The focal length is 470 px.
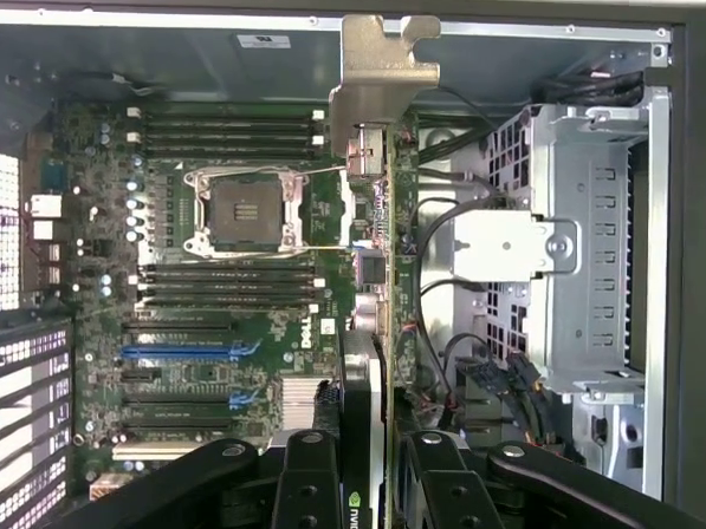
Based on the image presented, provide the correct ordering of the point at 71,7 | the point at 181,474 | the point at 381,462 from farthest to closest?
the point at 71,7, the point at 381,462, the point at 181,474

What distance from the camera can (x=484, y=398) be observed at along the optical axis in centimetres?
32.5

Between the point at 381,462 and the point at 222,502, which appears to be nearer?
the point at 222,502

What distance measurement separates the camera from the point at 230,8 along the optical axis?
0.236m

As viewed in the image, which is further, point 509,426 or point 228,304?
point 228,304

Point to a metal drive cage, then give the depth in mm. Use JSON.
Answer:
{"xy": [582, 246], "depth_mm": 320}

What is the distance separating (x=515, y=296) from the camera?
34.6 cm

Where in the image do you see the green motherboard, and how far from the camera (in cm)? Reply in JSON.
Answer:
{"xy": [227, 269], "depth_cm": 38.3}

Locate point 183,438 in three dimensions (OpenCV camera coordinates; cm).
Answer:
(-14.1, 14.5, 38.4)

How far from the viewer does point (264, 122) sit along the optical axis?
0.382 m

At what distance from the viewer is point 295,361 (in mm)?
389

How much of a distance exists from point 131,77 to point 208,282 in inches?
6.51

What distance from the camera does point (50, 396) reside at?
0.348 meters

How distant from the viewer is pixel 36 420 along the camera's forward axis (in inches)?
13.07

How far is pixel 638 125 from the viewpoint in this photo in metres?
0.274

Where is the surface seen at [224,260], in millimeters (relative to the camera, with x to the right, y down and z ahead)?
(-107, -3, 383)

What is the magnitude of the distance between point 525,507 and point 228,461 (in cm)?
6.1

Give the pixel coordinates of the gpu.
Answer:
(375,328)

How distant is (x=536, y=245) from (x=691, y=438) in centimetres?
13.9

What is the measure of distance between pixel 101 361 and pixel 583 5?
421 mm
